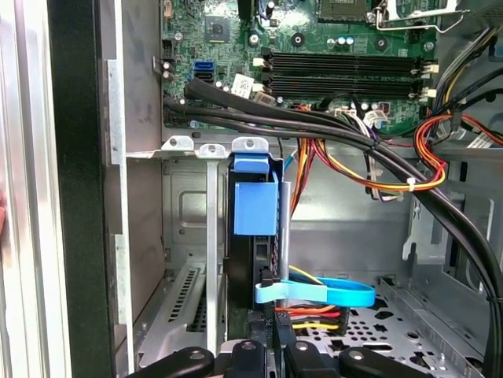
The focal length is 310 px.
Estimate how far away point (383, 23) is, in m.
0.27
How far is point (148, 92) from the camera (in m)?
0.25
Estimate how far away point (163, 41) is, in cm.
26.4
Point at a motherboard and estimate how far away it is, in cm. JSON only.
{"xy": [280, 53], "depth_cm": 26.9}
